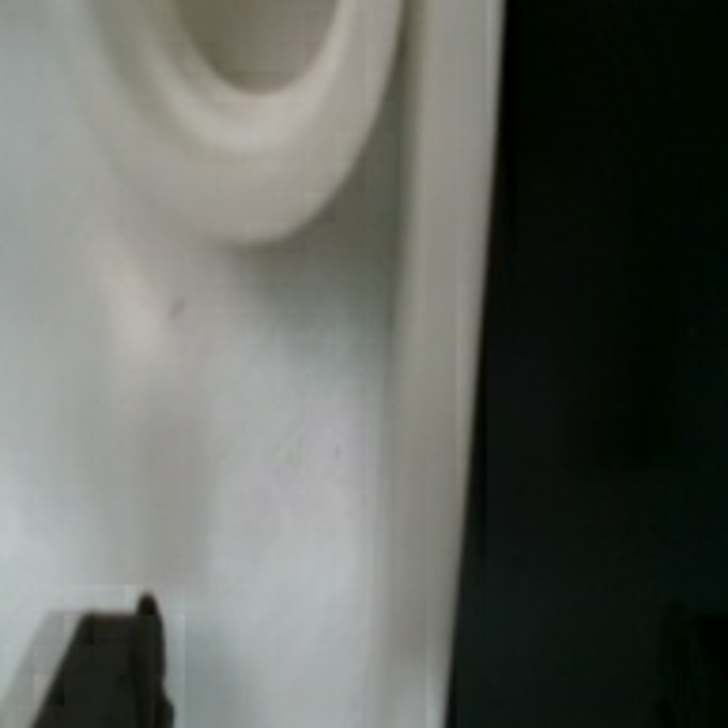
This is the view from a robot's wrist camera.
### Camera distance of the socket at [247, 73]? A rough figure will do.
Approximately 9 centimetres.

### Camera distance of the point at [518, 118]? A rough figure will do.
Approximately 9 centimetres.

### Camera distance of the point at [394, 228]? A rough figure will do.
Approximately 10 centimetres.

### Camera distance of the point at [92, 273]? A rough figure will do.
Approximately 10 centimetres.

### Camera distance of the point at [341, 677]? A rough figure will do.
Approximately 11 centimetres.

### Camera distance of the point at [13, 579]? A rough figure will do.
Approximately 11 centimetres.

